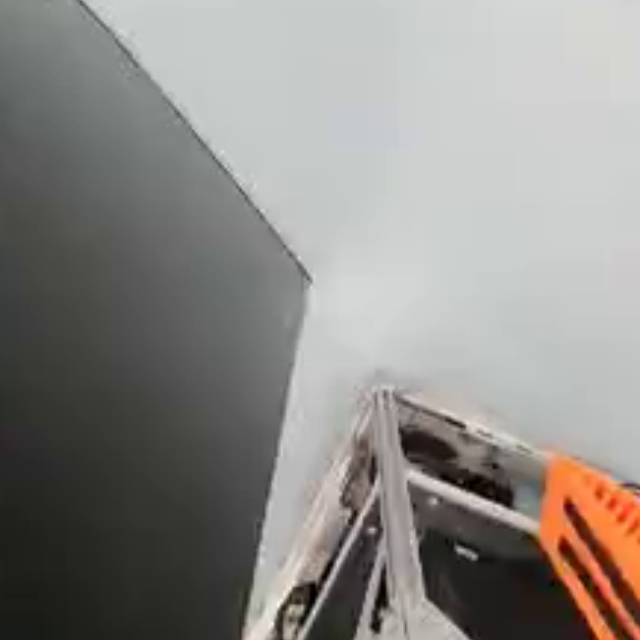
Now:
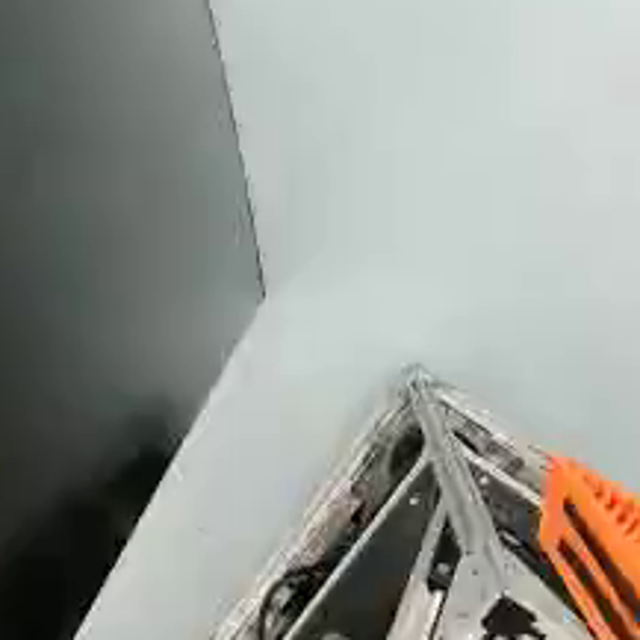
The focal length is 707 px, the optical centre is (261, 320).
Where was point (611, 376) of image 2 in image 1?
[577, 344]
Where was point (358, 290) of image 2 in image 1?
[313, 308]
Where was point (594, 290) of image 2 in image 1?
[543, 265]
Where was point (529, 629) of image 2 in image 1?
out of view
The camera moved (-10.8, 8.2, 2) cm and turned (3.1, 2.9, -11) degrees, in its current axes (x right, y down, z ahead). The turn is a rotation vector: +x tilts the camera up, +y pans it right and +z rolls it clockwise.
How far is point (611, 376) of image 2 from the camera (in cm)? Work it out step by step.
Match in image 1: (577, 344)
Lens distortion: small
Without the rotation = (577, 344) rotated by (-3.1, -2.9, 11) degrees = (523, 437)
Parallax in x = 523 - 611 = -88 px
Pixels from centre = 523 - 261 = 262 px
Depth = (focal length * move right - pixels from centre * move ahead) / parallax = (707 * (-10.8) - 262 * 2) / (-88) = (-7635.6 - 524) / (-88) = -8159.6 / (-88) = 92.7 cm
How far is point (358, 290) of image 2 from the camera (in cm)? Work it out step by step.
Match in image 1: (313, 308)
Lens distortion: small
Without the rotation = (313, 308) rotated by (-3.1, -2.9, 11) degrees = (275, 353)
Parallax in x = 275 - 358 = -83 px
Pixels from centre = 275 - 261 = 14 px
Depth = (focal length * move right - pixels from centre * move ahead) / parallax = (707 * (-10.8) - 14 * 2) / (-83) = (-7635.6 - 28) / (-83) = -7663.6 / (-83) = 92.3 cm
